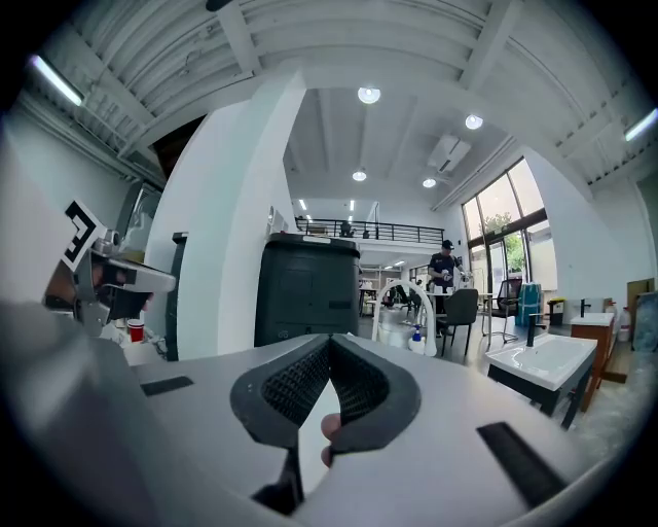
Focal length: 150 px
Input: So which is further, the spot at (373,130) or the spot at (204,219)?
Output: That's the spot at (373,130).
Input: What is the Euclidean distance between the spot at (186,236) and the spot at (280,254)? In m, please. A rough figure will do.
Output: Approximately 0.4m.
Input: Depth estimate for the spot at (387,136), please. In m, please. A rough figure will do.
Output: 4.4m or so.
